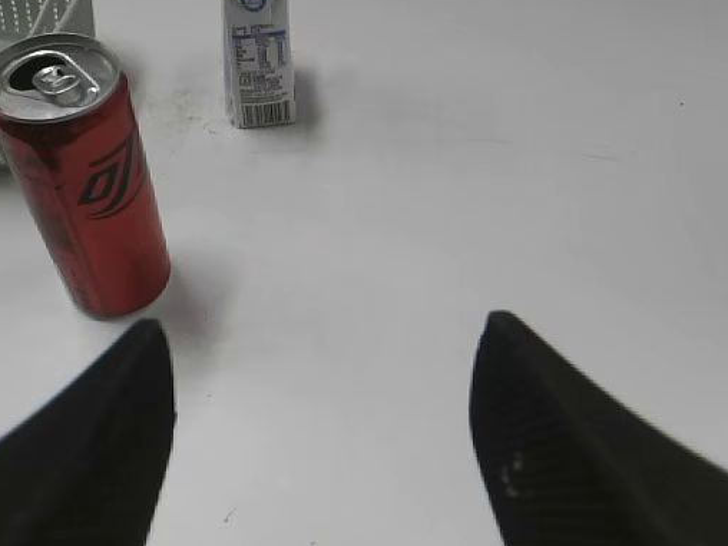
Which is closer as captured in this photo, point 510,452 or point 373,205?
point 510,452

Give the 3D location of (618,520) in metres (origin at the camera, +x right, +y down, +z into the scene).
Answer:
(0.025, 0.025, 0.074)

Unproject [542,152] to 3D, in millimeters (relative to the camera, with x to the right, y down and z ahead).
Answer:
(120, -81, 475)

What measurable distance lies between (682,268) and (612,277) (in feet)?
0.14

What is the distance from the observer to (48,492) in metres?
0.07

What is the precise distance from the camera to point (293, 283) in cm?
39.7

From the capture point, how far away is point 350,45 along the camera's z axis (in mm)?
537

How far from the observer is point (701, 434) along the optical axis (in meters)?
0.36

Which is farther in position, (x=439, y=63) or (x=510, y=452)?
(x=439, y=63)

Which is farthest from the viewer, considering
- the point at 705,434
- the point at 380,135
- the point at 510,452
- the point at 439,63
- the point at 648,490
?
the point at 439,63

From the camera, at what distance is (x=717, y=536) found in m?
0.07

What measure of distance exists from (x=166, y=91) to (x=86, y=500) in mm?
453

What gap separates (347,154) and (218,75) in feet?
0.41

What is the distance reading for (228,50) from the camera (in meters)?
0.42

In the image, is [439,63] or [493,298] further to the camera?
[439,63]

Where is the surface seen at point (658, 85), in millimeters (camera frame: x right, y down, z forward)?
(218, -139, 527)

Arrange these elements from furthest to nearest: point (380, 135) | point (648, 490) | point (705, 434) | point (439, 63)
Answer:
point (439, 63) → point (380, 135) → point (705, 434) → point (648, 490)

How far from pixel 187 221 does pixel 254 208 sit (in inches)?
1.63

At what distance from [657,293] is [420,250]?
13.4 centimetres

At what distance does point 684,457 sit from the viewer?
0.08 metres

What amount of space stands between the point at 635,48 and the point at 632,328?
270mm

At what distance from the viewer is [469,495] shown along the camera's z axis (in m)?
0.33

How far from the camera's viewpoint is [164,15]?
1.796 ft
